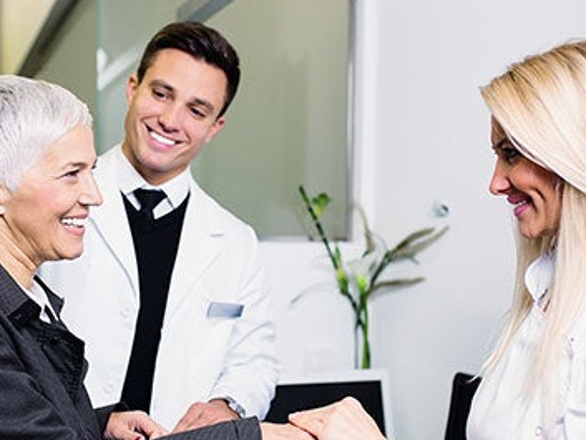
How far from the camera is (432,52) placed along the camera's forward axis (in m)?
2.61

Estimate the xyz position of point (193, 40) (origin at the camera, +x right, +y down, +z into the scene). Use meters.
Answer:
(-0.25, -0.44, 2.04)

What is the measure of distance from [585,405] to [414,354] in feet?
5.24

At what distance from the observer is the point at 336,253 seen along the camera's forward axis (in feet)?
9.36

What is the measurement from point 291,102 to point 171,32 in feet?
3.30

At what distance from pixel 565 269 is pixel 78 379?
765mm

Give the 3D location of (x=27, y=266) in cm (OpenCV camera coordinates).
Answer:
(-44, 8, 134)

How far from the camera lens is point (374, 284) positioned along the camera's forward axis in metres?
2.82

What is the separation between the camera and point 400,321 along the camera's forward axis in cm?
276

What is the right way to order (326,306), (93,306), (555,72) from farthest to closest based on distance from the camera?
(326,306) > (93,306) > (555,72)

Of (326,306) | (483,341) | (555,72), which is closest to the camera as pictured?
(555,72)

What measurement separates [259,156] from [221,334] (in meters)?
1.05

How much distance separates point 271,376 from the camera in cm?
209

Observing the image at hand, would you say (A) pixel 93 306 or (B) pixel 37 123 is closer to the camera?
(B) pixel 37 123

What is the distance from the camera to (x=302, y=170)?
3016 millimetres

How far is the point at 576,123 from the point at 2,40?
17.5ft

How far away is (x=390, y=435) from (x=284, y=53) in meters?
1.41

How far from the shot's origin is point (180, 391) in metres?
2.00

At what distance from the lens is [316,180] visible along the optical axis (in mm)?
3023

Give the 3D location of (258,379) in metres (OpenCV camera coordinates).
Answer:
(-0.09, 0.40, 2.03)

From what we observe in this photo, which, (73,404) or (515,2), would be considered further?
(515,2)

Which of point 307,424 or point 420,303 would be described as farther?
point 420,303

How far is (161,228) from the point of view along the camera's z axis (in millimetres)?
2133
